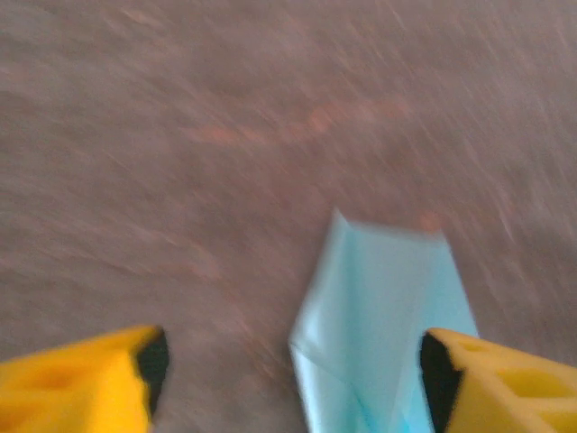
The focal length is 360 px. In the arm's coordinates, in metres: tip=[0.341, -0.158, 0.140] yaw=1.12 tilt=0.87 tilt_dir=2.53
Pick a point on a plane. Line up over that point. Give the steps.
Plane: pixel (378, 325)
Spot straight below the gripper: (252, 359)
Error right in the image ≈ 0.078 m
Error up in the image ≈ 0.020 m
Image right, in the arm's axes = (cos(yaw), sin(yaw)) = (cos(1.12), sin(1.12)) = (0.436, 0.900)
Image up, in the arm's axes = (-sin(yaw), cos(yaw)) = (-0.900, 0.436)
Move = error right × image right + error up × image up = 0.078 × (0.436, 0.900) + 0.020 × (-0.900, 0.436) = (0.016, 0.079) m
Goal = tip + move = (0.341, -0.158) + (0.016, 0.079) = (0.357, -0.079) m
Distance to move = √(0.016² + 0.079²) = 0.081 m
Lined up already (within 0.02 m)? 0.081 ≥ 0.02, so no
